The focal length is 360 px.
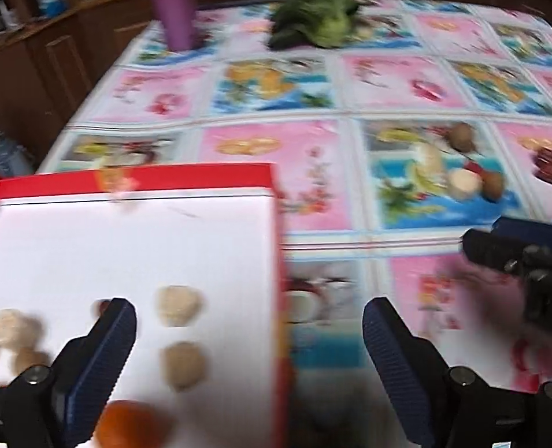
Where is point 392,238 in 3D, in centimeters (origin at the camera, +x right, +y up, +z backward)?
(7.5, -1.0, -22.0)

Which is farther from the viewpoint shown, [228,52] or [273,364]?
[228,52]

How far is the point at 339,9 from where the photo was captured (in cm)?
37.2

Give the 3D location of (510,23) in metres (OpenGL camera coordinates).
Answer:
(0.417, 0.338, -0.442)

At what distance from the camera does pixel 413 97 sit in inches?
12.70

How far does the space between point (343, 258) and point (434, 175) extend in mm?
107

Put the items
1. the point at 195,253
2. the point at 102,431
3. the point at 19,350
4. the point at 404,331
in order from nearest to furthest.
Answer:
the point at 404,331
the point at 102,431
the point at 19,350
the point at 195,253

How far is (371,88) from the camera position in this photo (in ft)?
1.107

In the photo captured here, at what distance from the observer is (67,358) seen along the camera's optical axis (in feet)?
0.245

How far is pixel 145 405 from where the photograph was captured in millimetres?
155

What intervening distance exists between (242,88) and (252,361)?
0.282m

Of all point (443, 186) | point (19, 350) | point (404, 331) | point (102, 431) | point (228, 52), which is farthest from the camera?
point (228, 52)

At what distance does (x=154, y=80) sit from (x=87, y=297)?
0.301 m

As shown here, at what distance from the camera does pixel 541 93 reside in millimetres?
329

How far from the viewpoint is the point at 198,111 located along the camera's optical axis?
33.3 cm

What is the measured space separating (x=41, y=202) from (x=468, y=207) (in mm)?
334

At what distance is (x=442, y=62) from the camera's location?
37.3 cm

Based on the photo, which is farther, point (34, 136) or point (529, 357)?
point (34, 136)

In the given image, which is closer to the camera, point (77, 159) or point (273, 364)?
point (273, 364)

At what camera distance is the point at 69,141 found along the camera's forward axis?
308 millimetres

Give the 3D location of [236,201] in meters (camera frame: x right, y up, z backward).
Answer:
(-0.028, 0.015, -0.246)

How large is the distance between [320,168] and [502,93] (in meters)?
0.258

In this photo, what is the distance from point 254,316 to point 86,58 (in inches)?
55.85
